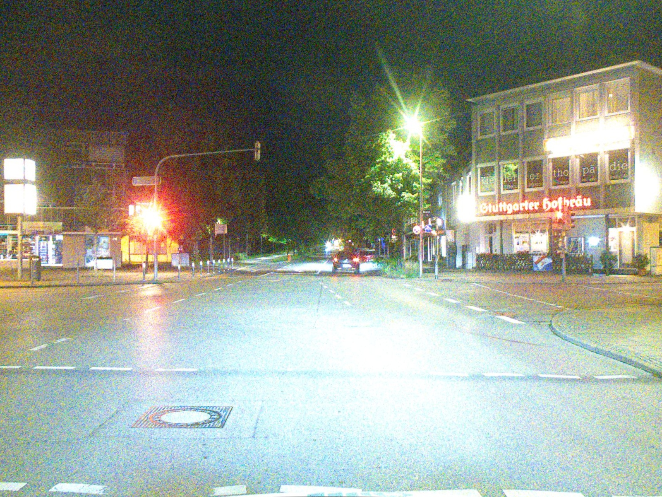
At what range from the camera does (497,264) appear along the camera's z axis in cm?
3959

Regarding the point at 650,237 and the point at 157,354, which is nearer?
the point at 157,354

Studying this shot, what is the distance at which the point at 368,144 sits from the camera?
3988cm

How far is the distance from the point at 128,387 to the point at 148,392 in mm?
379

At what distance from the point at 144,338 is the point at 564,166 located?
3632 centimetres

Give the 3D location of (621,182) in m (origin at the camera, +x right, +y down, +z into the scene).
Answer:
(14.77, -3.20, 34.10)

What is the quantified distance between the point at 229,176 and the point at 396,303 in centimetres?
4329

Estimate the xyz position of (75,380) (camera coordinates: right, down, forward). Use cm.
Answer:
(-293, 144, 765)

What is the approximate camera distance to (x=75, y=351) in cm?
975

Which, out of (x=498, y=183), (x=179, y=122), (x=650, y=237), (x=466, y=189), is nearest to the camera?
(x=650, y=237)

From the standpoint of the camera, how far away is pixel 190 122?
60.3 metres

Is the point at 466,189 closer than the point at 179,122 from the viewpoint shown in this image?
Yes

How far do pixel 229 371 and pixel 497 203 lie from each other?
33.4 meters

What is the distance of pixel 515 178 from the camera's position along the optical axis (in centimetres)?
4047

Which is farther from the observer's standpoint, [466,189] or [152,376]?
[466,189]

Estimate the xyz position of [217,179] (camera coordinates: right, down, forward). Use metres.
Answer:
(-9.74, -5.68, 57.28)

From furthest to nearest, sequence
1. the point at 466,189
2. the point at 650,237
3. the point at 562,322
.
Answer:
the point at 466,189 → the point at 650,237 → the point at 562,322

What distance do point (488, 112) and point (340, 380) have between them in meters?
35.1

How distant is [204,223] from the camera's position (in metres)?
58.6

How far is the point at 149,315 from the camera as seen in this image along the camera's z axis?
14863 millimetres

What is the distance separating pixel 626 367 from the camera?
354 inches

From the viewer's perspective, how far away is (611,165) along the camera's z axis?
3453 cm

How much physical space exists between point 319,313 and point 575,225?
26.8 meters
